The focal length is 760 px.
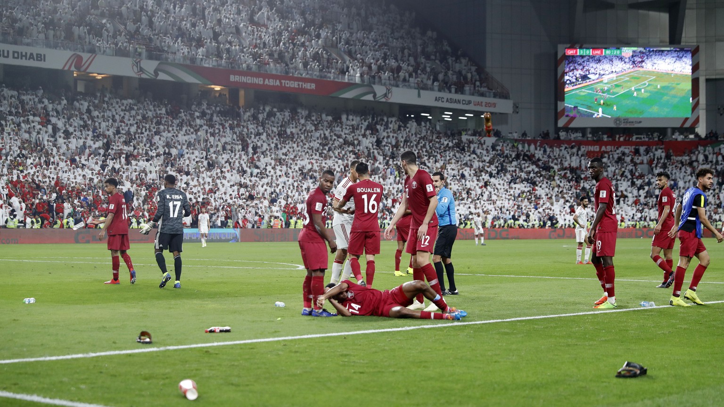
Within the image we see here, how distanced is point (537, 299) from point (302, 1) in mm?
52719

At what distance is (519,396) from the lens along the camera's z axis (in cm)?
613

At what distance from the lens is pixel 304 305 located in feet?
38.1

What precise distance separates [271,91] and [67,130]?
16155mm

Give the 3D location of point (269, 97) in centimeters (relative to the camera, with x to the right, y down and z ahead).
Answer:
(-713, -822, 5916)

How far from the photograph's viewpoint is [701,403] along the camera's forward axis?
593 centimetres

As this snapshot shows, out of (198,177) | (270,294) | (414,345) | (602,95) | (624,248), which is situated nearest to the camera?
(414,345)

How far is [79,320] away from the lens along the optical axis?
1050 centimetres

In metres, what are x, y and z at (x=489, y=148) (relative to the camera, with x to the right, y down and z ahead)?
(10.76, -4.69, 64.81)

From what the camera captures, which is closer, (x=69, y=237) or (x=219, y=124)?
(x=69, y=237)

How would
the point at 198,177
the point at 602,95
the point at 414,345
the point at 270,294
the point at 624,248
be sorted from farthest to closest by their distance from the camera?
the point at 602,95, the point at 198,177, the point at 624,248, the point at 270,294, the point at 414,345

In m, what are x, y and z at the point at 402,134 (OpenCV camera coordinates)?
(3.26, -5.48, 61.12)

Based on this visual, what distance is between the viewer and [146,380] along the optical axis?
652 cm

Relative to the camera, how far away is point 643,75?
66562 millimetres

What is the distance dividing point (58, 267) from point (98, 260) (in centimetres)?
371

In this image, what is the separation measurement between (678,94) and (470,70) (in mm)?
18191

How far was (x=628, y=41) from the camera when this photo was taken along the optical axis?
74188mm

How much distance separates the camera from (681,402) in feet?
19.6

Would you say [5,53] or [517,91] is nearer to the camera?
[5,53]

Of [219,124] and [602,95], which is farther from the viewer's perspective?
[602,95]

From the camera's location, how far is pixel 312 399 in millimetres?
5922

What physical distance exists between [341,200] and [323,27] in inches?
2004

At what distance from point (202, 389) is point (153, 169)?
4045 centimetres
